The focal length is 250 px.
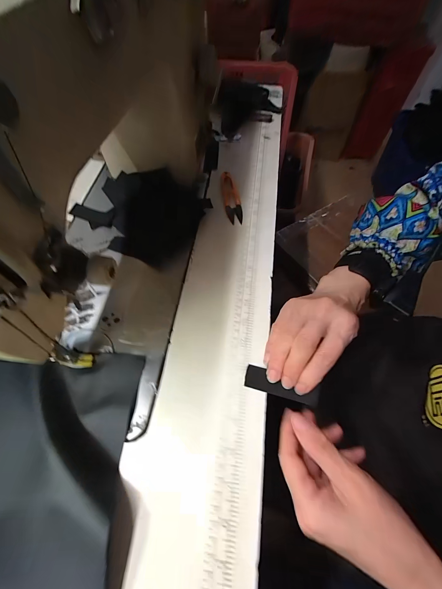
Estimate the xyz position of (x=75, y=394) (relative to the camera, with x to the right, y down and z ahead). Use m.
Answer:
(-0.146, 0.100, 0.245)

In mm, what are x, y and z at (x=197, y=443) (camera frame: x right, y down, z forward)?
(-22, 139, 233)

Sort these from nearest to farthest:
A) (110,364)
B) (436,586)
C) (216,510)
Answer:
(436,586) < (216,510) < (110,364)

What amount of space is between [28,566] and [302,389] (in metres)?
0.248

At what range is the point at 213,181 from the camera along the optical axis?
411 millimetres

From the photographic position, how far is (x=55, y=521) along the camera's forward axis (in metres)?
0.185

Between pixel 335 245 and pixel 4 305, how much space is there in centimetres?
71.3

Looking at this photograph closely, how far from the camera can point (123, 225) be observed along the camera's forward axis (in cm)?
34.4

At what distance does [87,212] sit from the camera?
1.210ft

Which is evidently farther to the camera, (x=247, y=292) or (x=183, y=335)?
(x=247, y=292)

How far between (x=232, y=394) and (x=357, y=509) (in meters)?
0.125

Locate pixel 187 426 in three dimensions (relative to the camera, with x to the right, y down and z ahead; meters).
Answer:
(-0.032, 0.127, 0.239)

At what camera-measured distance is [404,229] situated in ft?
1.016

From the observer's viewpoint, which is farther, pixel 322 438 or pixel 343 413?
pixel 343 413

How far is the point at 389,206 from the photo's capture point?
32.1 centimetres

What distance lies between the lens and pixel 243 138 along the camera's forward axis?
0.464m

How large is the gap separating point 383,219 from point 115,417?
14.94 inches

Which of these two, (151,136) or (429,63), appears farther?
(429,63)

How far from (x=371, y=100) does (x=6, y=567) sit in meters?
1.803

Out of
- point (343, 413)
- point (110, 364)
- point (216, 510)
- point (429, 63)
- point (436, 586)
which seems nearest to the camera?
point (436, 586)

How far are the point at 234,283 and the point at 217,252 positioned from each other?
0.054 meters

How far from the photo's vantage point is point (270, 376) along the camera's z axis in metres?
0.251

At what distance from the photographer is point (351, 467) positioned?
19.2 cm
